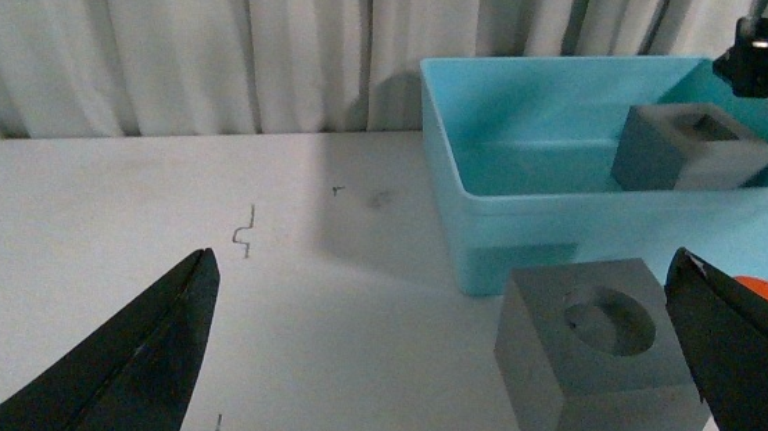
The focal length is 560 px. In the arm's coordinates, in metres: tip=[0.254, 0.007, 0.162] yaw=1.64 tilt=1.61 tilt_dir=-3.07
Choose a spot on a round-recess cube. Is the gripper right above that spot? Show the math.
Round-recess cube: at (603, 367)
Where the gripper would land: below the picture
Gap right in the picture ≈ 0.110 m
Gap up in the picture ≈ 0.114 m
Picture right, in the arm's axes = (cos(yaw), sin(yaw)) = (cos(1.64), sin(1.64)) = (-0.069, 0.998)
Picture up, in the arm's axes = (-sin(yaw), cos(yaw)) = (-0.998, -0.069)
Move = gap right × picture right + gap up × picture up = 0.110 × (-0.069, 0.998) + 0.114 × (-0.998, -0.069) = (-0.121, 0.102) m
New position = tip + move = (0.254, 0.007) + (-0.121, 0.102) = (0.133, 0.109) m
Distance to move = √((-0.121)² + 0.102²) = 0.158 m
Lined up (within 0.02 m)? 0.158 ≥ 0.02, so no
